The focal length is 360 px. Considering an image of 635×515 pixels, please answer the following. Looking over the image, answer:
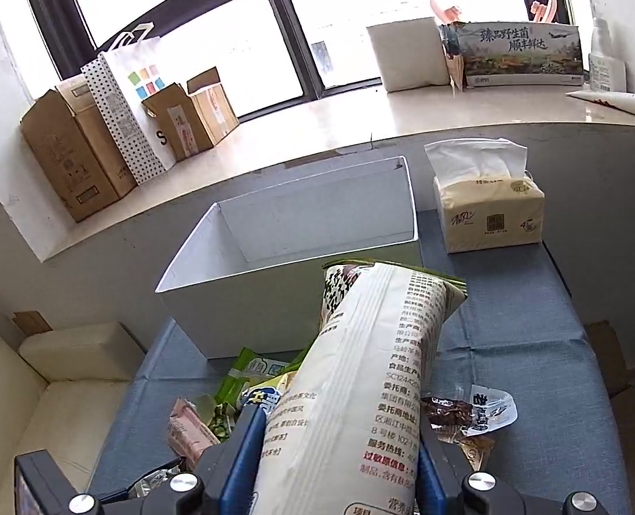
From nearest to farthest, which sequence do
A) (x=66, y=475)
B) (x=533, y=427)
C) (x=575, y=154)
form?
(x=533, y=427)
(x=575, y=154)
(x=66, y=475)

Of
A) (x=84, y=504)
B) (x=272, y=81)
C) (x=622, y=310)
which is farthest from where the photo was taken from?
(x=272, y=81)

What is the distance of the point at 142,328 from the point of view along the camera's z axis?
2.882 ft

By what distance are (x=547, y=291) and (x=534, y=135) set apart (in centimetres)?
25.7

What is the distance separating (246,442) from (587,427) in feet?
0.96

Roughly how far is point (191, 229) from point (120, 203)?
1.072 ft

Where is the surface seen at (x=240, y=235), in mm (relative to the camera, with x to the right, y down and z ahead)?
(-122, -37, 559)

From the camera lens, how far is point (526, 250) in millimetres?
409

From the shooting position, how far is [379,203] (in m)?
0.49

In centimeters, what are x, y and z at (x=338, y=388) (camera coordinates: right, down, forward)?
(0.6, 3.7, 9.7)

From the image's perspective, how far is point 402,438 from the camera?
84 millimetres

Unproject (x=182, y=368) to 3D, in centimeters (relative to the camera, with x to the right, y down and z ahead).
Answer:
(-18.2, 14.3, 43.6)

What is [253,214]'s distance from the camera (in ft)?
1.75

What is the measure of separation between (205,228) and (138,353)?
63.6 centimetres

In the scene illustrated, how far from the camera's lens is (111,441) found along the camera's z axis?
1.202ft

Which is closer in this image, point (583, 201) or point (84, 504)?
point (84, 504)

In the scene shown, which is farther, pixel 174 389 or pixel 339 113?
pixel 339 113

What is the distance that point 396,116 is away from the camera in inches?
23.69

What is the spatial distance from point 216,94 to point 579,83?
946mm

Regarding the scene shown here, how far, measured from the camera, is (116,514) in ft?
0.18

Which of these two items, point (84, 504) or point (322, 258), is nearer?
point (84, 504)

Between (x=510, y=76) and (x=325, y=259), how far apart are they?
26.67 inches

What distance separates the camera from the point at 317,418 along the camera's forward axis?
88 millimetres
